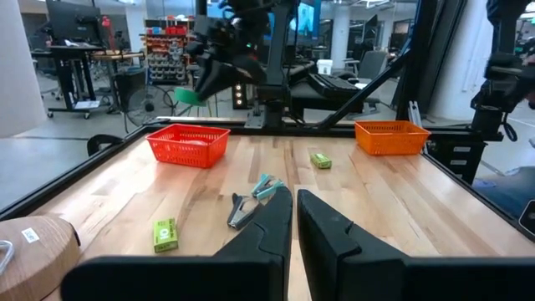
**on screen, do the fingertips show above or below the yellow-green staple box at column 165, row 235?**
In the picture, the fingertips are above the yellow-green staple box at column 165, row 235.

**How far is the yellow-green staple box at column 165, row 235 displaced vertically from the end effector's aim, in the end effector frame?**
Just 159 mm down.

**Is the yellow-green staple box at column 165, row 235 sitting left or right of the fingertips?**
Easy: left.

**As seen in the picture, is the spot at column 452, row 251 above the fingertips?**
No.

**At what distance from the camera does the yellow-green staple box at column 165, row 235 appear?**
I'd estimate 341 mm.

